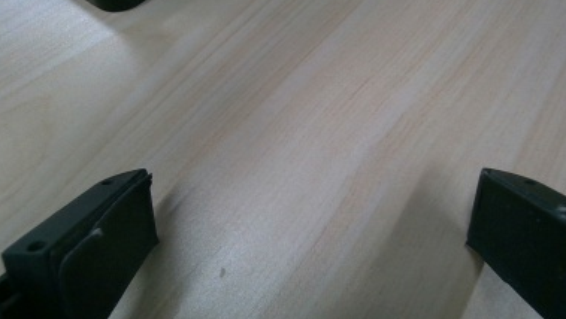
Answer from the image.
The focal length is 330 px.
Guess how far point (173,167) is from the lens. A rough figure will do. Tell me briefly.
It's about 4 inches away.
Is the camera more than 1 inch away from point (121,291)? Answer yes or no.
yes
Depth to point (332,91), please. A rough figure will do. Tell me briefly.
Its depth is about 5 inches.
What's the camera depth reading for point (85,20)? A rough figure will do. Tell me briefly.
I'd estimate 5 inches.
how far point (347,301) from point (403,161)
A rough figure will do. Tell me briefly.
Roughly 2 inches.
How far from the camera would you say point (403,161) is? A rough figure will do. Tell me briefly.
It's about 4 inches away.
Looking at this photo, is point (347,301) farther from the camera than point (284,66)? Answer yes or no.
no
